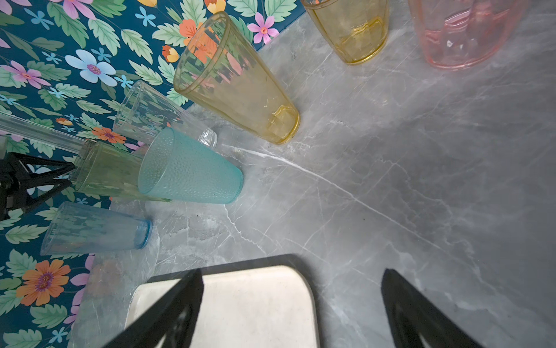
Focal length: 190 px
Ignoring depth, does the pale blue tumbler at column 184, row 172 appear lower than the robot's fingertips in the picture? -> No
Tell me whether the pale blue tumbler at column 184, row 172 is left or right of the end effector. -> Left
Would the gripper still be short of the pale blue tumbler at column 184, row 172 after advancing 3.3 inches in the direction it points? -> Yes
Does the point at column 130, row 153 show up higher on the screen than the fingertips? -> Yes
